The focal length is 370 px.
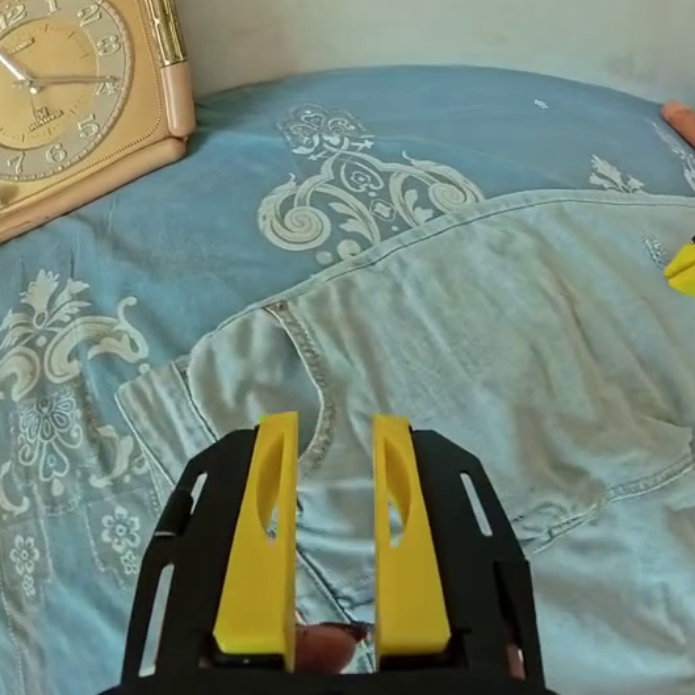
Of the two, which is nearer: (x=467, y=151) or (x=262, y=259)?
(x=262, y=259)

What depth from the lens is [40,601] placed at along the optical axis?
16.9cm

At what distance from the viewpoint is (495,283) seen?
0.949 feet

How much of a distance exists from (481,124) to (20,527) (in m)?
0.622

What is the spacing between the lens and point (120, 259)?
0.304 m

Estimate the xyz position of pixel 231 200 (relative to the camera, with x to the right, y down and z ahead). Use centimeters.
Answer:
(-10.6, -14.3, 33.5)

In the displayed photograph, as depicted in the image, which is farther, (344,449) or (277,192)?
(277,192)

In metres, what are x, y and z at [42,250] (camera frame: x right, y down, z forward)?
(-0.322, -0.125, 0.317)

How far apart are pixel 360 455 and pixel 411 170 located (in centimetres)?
28.9

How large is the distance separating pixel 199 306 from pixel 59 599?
0.823ft

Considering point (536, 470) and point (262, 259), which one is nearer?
point (536, 470)

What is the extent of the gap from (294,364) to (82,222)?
305mm

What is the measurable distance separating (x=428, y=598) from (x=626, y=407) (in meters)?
0.260

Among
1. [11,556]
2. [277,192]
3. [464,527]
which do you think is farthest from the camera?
[277,192]

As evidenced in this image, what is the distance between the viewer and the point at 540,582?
0.185 metres

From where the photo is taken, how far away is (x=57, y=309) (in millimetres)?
283

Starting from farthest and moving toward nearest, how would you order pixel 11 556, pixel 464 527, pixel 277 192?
pixel 277 192
pixel 11 556
pixel 464 527

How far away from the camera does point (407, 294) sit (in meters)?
0.274

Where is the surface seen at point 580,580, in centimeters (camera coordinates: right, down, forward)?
(15.8, 14.3, 18.2)

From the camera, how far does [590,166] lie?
1.295 feet

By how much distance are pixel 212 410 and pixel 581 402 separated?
0.806ft

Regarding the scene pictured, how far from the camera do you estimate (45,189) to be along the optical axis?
0.332 metres

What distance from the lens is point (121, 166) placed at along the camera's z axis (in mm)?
342
